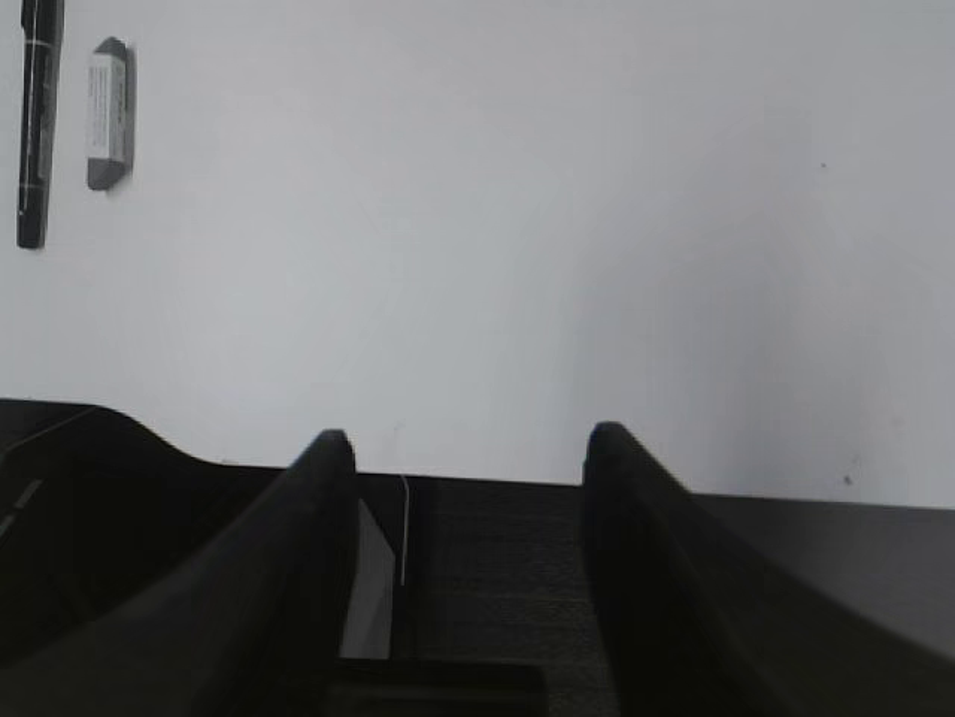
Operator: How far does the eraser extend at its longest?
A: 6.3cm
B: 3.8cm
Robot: A: 6.3cm
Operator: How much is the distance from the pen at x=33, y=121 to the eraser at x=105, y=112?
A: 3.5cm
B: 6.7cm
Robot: A: 3.5cm
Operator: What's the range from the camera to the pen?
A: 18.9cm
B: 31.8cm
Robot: B: 31.8cm
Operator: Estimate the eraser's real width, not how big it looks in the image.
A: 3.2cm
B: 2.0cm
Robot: B: 2.0cm
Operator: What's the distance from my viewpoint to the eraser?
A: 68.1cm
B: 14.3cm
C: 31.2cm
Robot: C: 31.2cm
